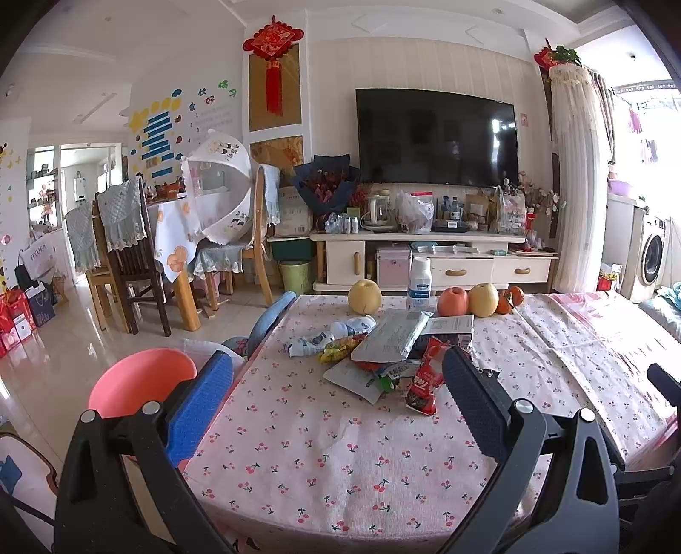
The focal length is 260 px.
From the camera, how far is the point at [505, 202]? Reply in plain English. 1.40 m, roughly.
Which is at less depth: the point at [461, 73] or the point at [474, 326]? Reply in plain English. The point at [474, 326].
the camera and the point at [466, 281] less than 3.4 m apart? (yes/no) Yes.
Give me the range from the camera to the point at [363, 188]. Reply in plain English. Close to 1.72 m.
